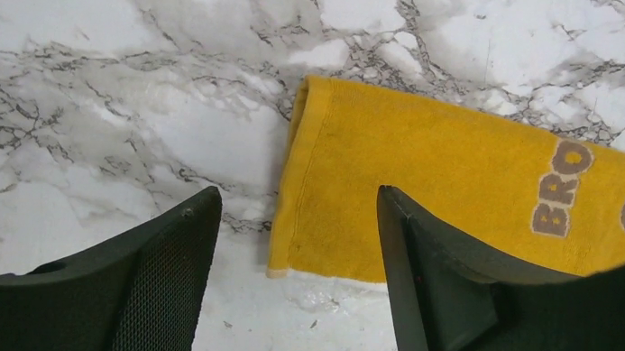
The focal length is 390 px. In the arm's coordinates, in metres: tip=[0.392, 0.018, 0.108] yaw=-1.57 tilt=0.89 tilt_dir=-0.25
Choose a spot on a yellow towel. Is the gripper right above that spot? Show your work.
Yellow towel: at (573, 204)
Going straight down, the gripper lands at: (258, 172)
Gap right in the picture ~ 0.242 m
Gap up in the picture ~ -0.031 m
Picture right, in the arm's axes = (cos(yaw), sin(yaw)) = (cos(-1.57), sin(-1.57)) = (0.001, -1.000)
Picture up, in the arm's axes = (-sin(yaw), cos(yaw)) = (1.000, 0.001)
Move = gap right * picture right + gap up * picture up = 0.242 * (0.001, -1.000) + (-0.031) * (1.000, 0.001) = (-0.031, -0.242) m
Target = tip + move = (0.392, 0.018) + (-0.031, -0.242) = (0.361, -0.224) m
Distance to move = sqrt((-0.031)**2 + (-0.242)**2) = 0.244 m
Lined up (within 0.02 m)? 0.244 >= 0.02, so no
